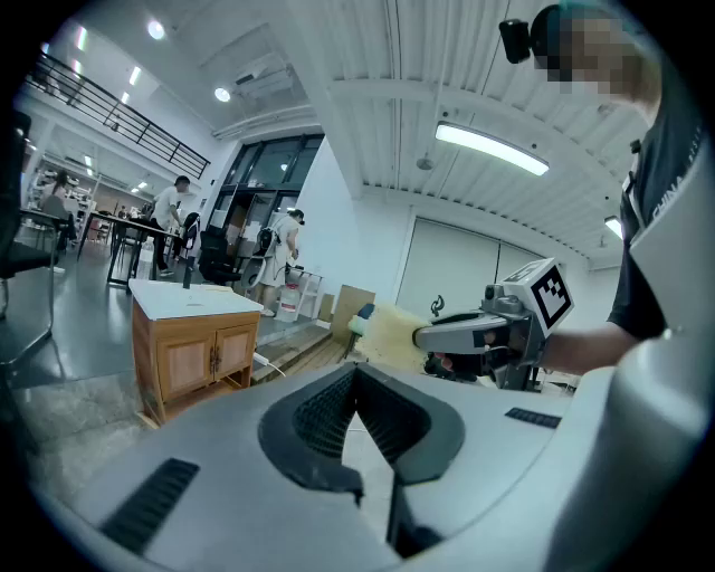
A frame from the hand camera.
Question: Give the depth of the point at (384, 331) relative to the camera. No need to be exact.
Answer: 0.2m

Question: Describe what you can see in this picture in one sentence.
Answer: A gripper with black ridged jaws is in the foreground of a bright indoor space, with a small wooden cupboard, a person beside a second gripper-like device carrying a black-and-white marker, and several people in the background.

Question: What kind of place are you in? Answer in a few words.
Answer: A large indoor workspace

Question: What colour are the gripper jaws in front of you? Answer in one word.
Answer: Black

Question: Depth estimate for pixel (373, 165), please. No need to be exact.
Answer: 2.4m

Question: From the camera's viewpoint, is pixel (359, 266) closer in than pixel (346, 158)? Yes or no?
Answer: no

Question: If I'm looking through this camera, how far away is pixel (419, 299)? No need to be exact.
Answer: 2.8m

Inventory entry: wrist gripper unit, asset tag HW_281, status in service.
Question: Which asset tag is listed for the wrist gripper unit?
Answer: The asset tag listed is HW_281.

